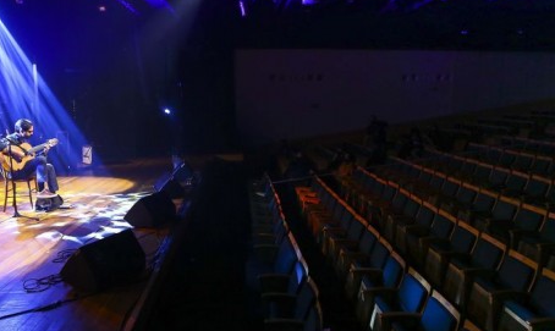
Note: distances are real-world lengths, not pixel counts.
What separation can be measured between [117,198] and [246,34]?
477cm

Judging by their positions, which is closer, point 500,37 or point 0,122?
point 0,122

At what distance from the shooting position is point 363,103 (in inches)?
375

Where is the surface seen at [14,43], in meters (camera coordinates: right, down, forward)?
(-4.98, -2.31, 7.90)

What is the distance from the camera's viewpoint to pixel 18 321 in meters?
2.49

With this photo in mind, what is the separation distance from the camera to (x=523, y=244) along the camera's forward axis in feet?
10.2

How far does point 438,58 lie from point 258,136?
445cm

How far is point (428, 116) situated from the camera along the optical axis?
9.95 metres

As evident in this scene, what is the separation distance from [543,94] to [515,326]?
10154 mm

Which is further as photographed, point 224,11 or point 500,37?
point 500,37

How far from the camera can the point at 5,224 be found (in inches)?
172

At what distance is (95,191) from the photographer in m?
5.91

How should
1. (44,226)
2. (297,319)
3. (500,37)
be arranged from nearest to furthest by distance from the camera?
(297,319) → (44,226) → (500,37)

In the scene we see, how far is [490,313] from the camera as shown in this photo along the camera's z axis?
7.74 ft

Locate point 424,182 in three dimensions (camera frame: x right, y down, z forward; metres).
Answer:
(1.74, 0.19, 5.22)

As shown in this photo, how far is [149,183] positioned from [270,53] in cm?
409

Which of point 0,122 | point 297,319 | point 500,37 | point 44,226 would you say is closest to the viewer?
point 297,319

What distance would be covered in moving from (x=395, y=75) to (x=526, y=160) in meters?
4.61

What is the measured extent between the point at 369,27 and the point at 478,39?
261 cm

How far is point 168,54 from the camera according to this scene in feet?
28.2

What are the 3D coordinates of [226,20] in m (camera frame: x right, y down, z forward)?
(-1.03, -2.94, 8.56)

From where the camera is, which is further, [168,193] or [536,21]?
[536,21]

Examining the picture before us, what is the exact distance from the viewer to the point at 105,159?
8536 millimetres
